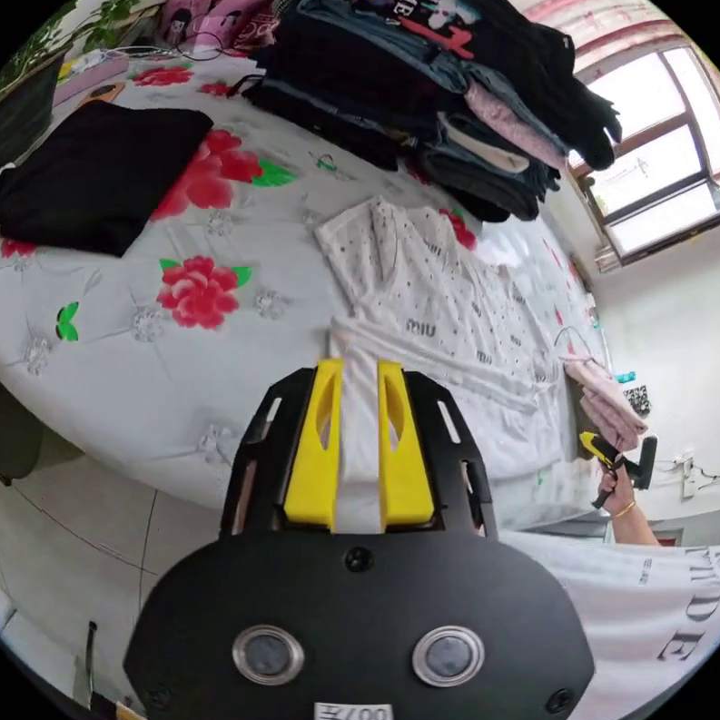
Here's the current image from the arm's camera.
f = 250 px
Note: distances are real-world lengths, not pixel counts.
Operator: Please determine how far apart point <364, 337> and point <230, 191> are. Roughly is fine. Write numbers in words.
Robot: Twenty-seven centimetres
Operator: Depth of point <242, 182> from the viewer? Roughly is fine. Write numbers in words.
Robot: Twenty-nine centimetres
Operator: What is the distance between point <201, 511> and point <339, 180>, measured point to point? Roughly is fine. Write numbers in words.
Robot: Fifty-two centimetres
